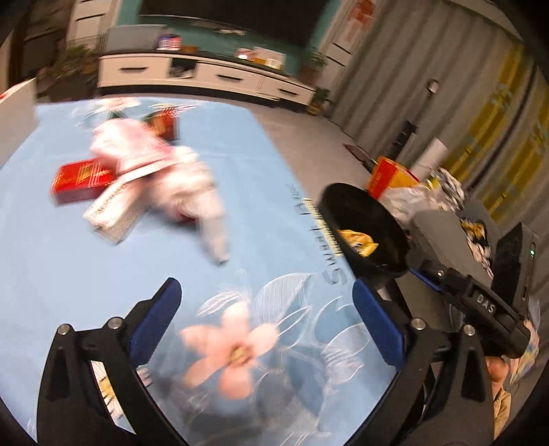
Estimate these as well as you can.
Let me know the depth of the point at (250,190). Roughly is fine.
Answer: 12 inches
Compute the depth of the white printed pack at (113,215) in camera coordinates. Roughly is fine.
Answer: 7 inches
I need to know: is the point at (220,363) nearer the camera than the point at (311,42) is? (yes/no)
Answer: yes
